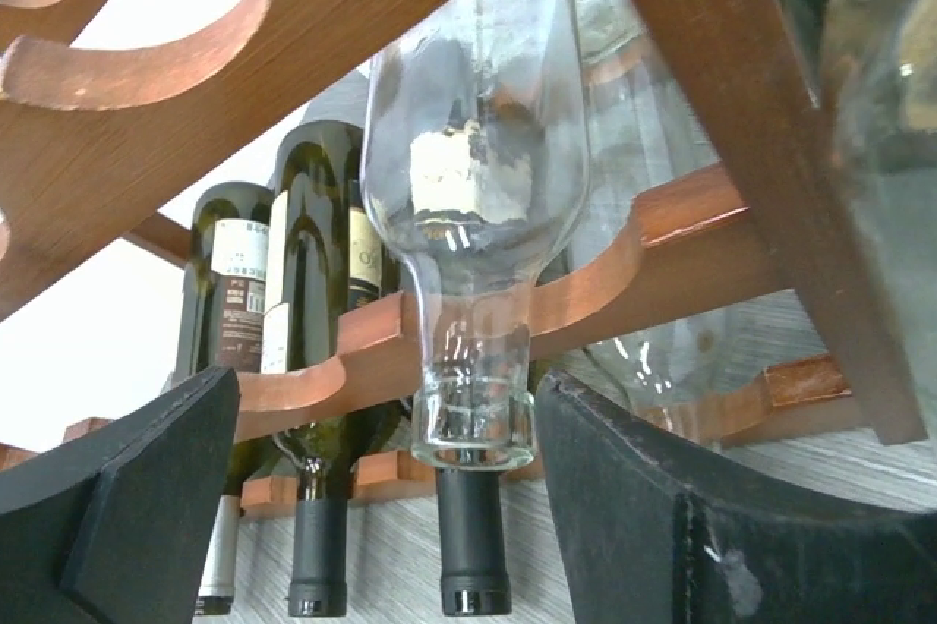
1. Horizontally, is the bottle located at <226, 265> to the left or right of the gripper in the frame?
left
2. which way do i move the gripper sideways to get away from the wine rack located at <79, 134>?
right
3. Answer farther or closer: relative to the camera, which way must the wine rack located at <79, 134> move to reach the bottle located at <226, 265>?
farther
